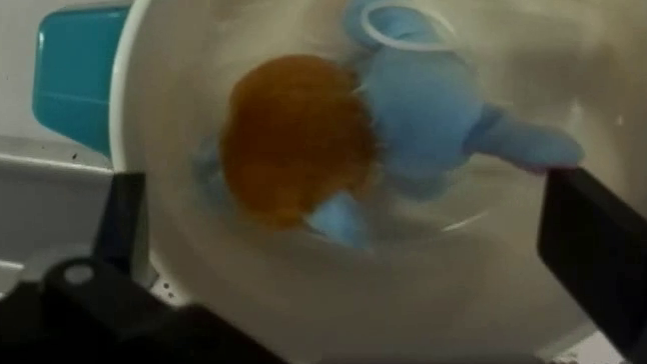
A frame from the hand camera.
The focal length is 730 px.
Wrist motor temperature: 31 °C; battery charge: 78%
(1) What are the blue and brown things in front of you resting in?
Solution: They are in a round, pale, pot-like container.
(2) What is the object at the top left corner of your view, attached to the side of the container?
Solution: It is a teal handle.
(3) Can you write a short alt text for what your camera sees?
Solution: A soft-looking blue and orange-brown object sits inside a round, pale container between dark gripper fingers.
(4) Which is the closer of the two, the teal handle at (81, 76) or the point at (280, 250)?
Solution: The teal handle at (81, 76) is closer to the camera.
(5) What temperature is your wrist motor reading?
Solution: 31 °C
